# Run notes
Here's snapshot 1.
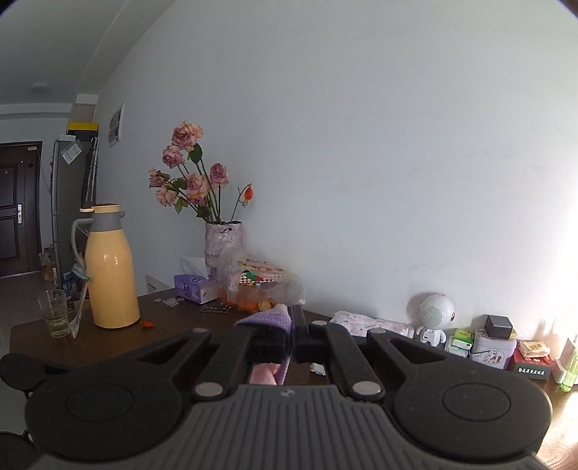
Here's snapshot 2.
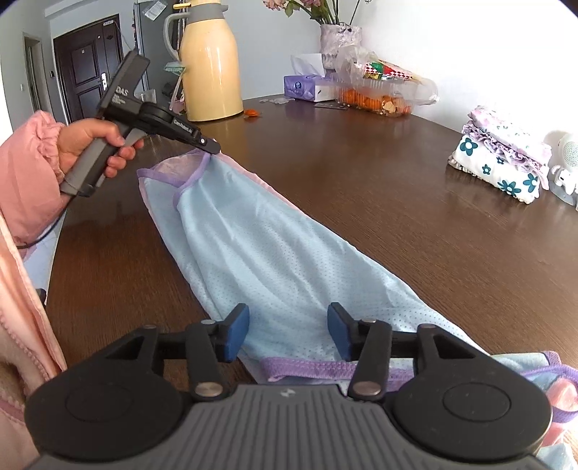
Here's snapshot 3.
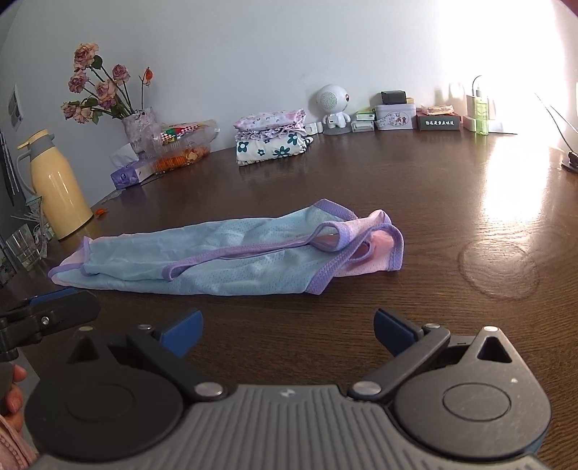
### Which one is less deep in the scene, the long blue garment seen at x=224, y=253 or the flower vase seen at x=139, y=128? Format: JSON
{"value": "long blue garment"}

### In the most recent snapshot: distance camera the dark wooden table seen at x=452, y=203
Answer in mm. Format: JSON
{"value_mm": 264}

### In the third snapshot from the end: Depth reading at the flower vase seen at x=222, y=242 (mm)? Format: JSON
{"value_mm": 847}

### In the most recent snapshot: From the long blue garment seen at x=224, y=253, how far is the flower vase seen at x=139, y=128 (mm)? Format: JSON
{"value_mm": 809}

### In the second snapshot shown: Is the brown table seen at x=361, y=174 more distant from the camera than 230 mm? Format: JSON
{"value": true}

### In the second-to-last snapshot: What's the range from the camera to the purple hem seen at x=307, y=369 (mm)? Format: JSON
{"value_mm": 124}

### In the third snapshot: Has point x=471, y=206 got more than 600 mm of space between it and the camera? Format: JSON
{"value": false}

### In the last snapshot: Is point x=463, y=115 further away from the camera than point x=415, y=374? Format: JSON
{"value": true}

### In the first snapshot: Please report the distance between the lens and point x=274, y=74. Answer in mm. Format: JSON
{"value_mm": 771}

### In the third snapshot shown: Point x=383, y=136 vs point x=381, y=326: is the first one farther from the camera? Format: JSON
{"value": true}

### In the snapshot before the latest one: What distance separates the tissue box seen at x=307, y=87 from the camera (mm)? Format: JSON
{"value_mm": 645}

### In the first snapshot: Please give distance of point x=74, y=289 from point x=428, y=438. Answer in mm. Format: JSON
{"value_mm": 3162}

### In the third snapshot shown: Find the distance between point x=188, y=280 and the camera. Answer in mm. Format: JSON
{"value_mm": 234}

